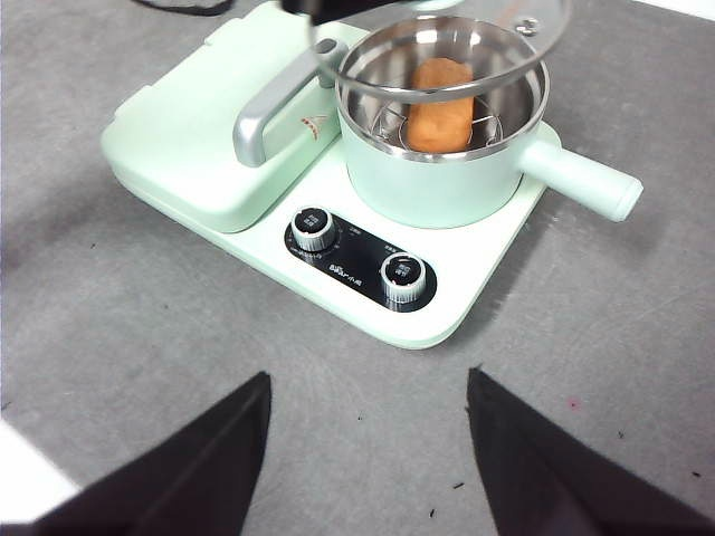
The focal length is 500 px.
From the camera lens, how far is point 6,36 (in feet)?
2.294

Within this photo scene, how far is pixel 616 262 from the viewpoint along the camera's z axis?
0.449 meters

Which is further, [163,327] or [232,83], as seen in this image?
[232,83]

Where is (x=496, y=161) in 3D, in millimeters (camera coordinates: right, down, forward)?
(91, -73, 353)

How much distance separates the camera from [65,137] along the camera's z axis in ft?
1.899

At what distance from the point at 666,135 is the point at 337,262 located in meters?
0.380

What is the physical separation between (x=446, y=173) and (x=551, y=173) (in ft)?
0.252

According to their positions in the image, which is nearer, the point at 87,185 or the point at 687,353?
the point at 687,353

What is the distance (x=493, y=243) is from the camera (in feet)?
1.315

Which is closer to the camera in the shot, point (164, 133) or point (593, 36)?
point (164, 133)

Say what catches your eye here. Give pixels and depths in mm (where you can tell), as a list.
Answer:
- lid [536, 34]
- potatoes [438, 106]: 367 mm
- small steamer [430, 184]: 363 mm

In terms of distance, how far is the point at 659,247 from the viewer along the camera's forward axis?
0.454 meters

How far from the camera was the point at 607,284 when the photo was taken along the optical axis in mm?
438

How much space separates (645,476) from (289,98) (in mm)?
387

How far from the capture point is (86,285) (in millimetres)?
471

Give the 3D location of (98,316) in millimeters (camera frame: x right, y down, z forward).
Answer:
(-239, 45, 452)

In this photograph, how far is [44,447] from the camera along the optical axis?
394 millimetres

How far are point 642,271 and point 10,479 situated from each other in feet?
1.770
